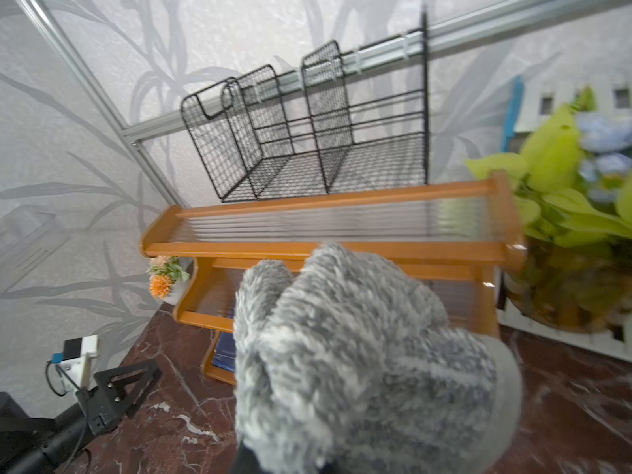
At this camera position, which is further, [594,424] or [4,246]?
[4,246]

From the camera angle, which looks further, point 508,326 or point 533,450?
point 508,326

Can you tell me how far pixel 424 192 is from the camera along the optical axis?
32.1 cm

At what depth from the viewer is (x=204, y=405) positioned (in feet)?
1.713

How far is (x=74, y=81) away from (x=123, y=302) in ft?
1.823

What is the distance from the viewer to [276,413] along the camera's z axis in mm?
64

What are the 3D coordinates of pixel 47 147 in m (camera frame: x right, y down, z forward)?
(-0.628, -0.196, 0.550)

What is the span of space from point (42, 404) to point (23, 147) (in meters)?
0.554

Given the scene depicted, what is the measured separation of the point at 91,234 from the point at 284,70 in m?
0.620

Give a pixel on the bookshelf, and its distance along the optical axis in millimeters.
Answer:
(276, 251), 326 millimeters

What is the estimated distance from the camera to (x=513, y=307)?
48.7 cm

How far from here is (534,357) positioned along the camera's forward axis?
446mm

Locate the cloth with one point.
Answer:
[364,349]

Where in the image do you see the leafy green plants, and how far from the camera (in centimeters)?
[569,192], 31.2 centimeters

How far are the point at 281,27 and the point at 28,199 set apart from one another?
644 millimetres

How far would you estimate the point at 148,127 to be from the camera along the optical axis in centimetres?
66.5

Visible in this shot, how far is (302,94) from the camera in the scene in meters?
0.506

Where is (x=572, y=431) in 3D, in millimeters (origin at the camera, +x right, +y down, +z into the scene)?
(325, 233, 383)

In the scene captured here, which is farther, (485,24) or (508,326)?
(508,326)

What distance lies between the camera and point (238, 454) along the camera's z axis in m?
0.060
